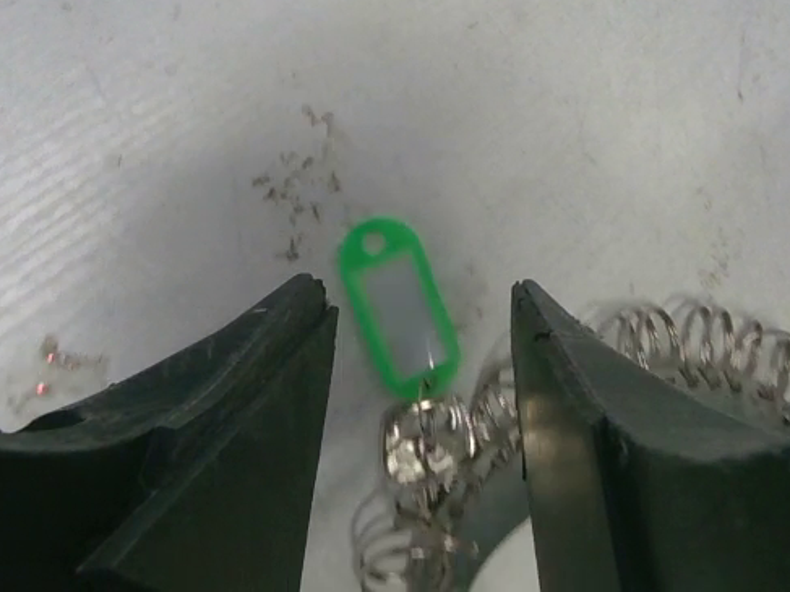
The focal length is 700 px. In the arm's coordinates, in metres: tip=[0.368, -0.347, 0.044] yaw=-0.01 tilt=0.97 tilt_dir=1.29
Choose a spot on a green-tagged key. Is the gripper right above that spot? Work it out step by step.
Green-tagged key: pixel (385, 266)
Spot straight below the gripper: (376, 281)
Error right in the picture ≈ 0.002 m
Error up in the picture ≈ 0.004 m
Picture right, in the arm's axes = (cos(yaw), sin(yaw)) = (cos(-0.01), sin(-0.01)) = (1.000, -0.010)
Picture up, in the arm's axes = (-sin(yaw), cos(yaw)) = (0.010, 1.000)
Move = error right * picture right + error up * picture up = 0.002 * (1.000, -0.010) + 0.004 * (0.010, 1.000) = (0.002, 0.004) m
Target = tip + move = (0.368, -0.347) + (0.002, 0.004) = (0.370, -0.343) m
Distance to move = sqrt(0.002^2 + 0.004^2) = 0.004 m
Lined up (within 0.02 m)? 0.004 < 0.02, so yes
